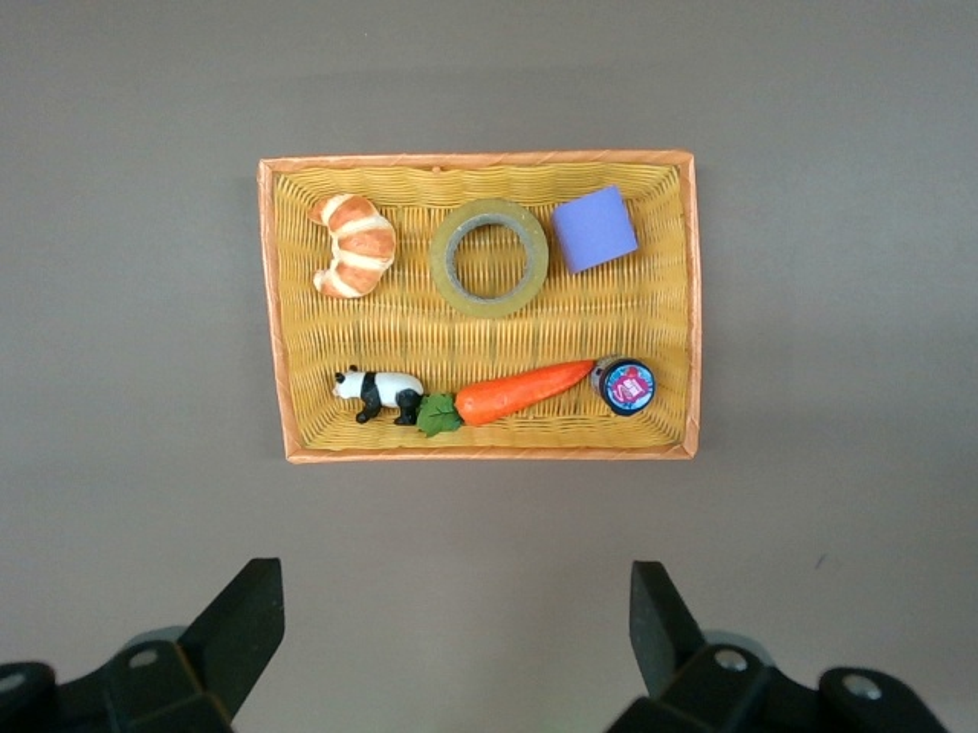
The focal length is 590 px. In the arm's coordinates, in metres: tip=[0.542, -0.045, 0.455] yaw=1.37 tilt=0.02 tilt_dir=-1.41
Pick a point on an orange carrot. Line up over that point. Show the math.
Orange carrot: at (491, 400)
Going straight down, the gripper lands at: (492, 395)
Gap right in the picture ≈ -0.001 m
Gap up in the picture ≈ -0.005 m
Picture right, in the arm's axes = (cos(yaw), sin(yaw)) = (cos(1.37), sin(1.37)) = (0.199, 0.980)
Picture up, in the arm's axes = (-sin(yaw), cos(yaw)) = (-0.980, 0.199)
Move = gap right · picture right + gap up · picture up = -0.001 · (0.199, 0.980) + (-0.005) · (-0.980, 0.199) = (0.005, -0.002) m
New position = tip + move = (0.542, -0.045) + (0.005, -0.002) = (0.547, -0.047) m
Length of the move = √(0.005² + (-0.002)²) = 0.005 m
Lined up before the move (within 0.02 m)? 0.005 < 0.02, so yes
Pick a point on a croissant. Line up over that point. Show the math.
Croissant: at (361, 235)
Going straight down, the gripper lands at: (492, 395)
Gap right in the picture ≈ -0.118 m
Gap up in the picture ≈ 0.156 m
Picture right, in the arm's axes = (cos(yaw), sin(yaw)) = (cos(1.37), sin(1.37)) = (0.199, 0.980)
Picture up, in the arm's axes = (-sin(yaw), cos(yaw)) = (-0.980, 0.199)
Move = gap right · picture right + gap up · picture up = -0.118 · (0.199, 0.980) + 0.156 · (-0.980, 0.199) = (-0.176, -0.085) m
New position = tip + move = (0.542, -0.045) + (-0.176, -0.085) = (0.366, -0.130) m
Length of the move = √((-0.176)² + (-0.085)²) = 0.195 m
Lined up before the move (within 0.02 m)? 0.195 ≥ 0.02, so no
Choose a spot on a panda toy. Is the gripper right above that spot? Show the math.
Panda toy: at (378, 388)
Going straight down, the gripper lands at: (492, 395)
Gap right in the picture ≈ -0.114 m
Gap up in the picture ≈ 0.008 m
Picture right, in the arm's axes = (cos(yaw), sin(yaw)) = (cos(1.37), sin(1.37)) = (0.199, 0.980)
Picture up, in the arm's axes = (-sin(yaw), cos(yaw)) = (-0.980, 0.199)
Move = gap right · picture right + gap up · picture up = -0.114 · (0.199, 0.980) + 0.008 · (-0.980, 0.199) = (-0.031, -0.110) m
New position = tip + move = (0.542, -0.045) + (-0.031, -0.110) = (0.511, -0.155) m
Length of the move = √((-0.031)² + (-0.110)²) = 0.114 m
Lined up (within 0.02 m)? 0.114 ≥ 0.02, so no
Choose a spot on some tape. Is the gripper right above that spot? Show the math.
Tape: at (483, 213)
Going straight down, the gripper lands at: (492, 395)
Gap right in the picture ≈ -0.004 m
Gap up in the picture ≈ 0.173 m
Picture right, in the arm's axes = (cos(yaw), sin(yaw)) = (cos(1.37), sin(1.37)) = (0.199, 0.980)
Picture up, in the arm's axes = (-sin(yaw), cos(yaw)) = (-0.980, 0.199)
Move = gap right · picture right + gap up · picture up = -0.004 · (0.199, 0.980) + 0.173 · (-0.980, 0.199) = (-0.170, 0.031) m
New position = tip + move = (0.542, -0.045) + (-0.170, 0.031) = (0.372, -0.014) m
Length of the move = √((-0.170)² + 0.031²) = 0.173 m
Lined up (within 0.02 m)? 0.173 ≥ 0.02, so no
